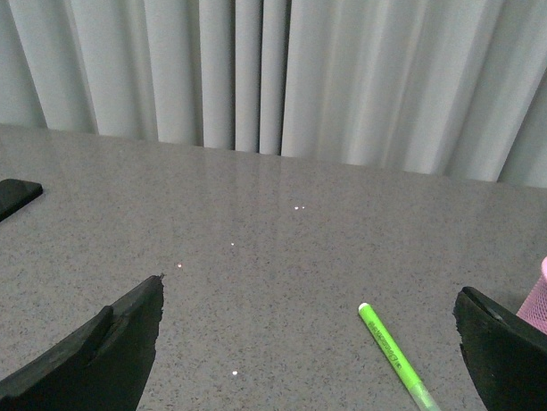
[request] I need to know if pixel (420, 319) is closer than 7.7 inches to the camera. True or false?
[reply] False.
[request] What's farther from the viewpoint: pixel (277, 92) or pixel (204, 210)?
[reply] Pixel (277, 92).
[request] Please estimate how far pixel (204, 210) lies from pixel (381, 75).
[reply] Roughly 15.2 inches.
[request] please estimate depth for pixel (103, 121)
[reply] Roughly 30.4 inches.
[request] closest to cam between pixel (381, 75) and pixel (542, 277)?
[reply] Pixel (542, 277).
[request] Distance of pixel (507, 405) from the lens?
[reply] Roughly 3.1 inches.
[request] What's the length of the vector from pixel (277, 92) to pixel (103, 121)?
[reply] Roughly 15.4 inches.
